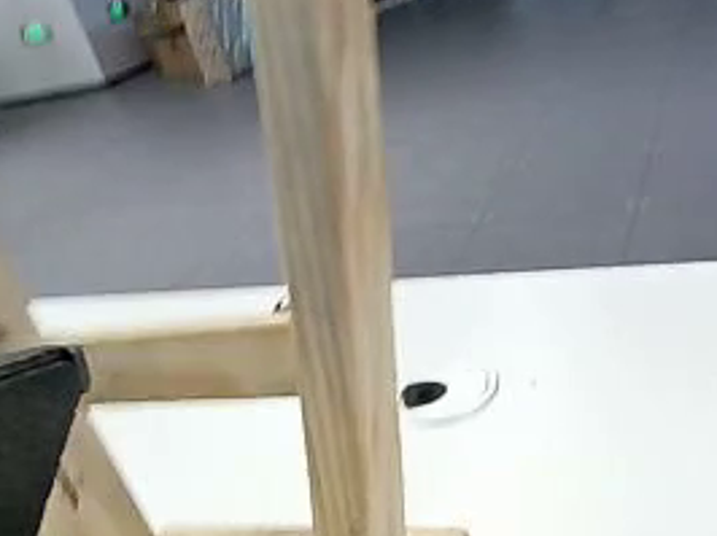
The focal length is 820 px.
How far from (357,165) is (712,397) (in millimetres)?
253

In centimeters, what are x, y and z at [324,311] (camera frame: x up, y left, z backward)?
(-1.2, 0.9, -21.7)

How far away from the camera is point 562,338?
45.9 centimetres

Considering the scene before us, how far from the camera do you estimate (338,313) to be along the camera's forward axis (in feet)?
0.710

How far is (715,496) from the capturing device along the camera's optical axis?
0.320 meters

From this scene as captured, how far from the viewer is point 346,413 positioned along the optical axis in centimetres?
22.9

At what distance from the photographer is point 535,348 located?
0.457 metres

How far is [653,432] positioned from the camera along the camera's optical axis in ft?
1.197

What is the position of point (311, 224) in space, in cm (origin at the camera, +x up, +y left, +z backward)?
(1.1, 1.1, -20.8)

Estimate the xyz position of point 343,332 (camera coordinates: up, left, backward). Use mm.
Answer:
(-17, 4, -218)

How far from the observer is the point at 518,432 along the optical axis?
1.291 ft

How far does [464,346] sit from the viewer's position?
483 millimetres

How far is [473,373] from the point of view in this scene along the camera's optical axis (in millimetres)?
452
